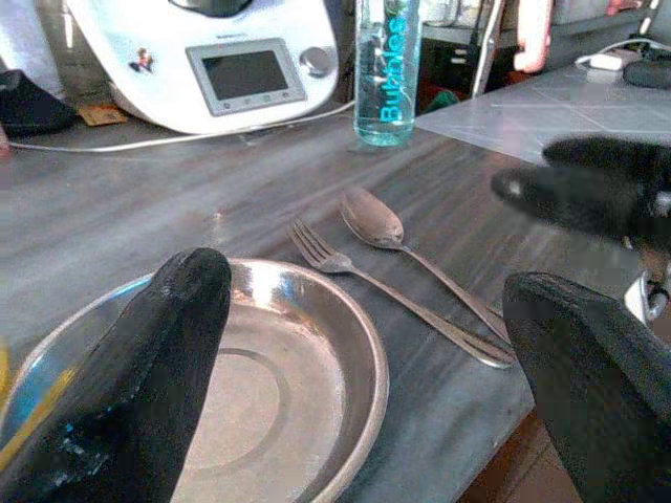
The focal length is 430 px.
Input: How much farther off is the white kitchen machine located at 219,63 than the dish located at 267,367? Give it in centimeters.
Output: approx. 26.5 cm
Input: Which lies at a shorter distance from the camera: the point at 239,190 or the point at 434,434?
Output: the point at 434,434
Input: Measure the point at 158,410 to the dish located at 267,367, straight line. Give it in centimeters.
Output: approx. 16.6 cm
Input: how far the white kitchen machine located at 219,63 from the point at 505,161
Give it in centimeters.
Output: approx. 34.5 cm
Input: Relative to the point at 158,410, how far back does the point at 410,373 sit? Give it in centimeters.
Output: approx. 16.4 cm
